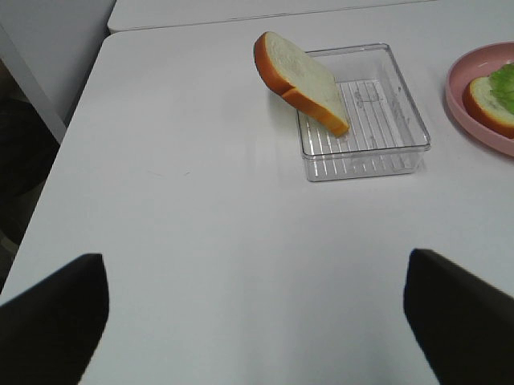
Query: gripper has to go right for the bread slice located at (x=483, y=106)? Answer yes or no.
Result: Yes
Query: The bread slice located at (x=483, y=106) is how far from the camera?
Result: 46.3 cm
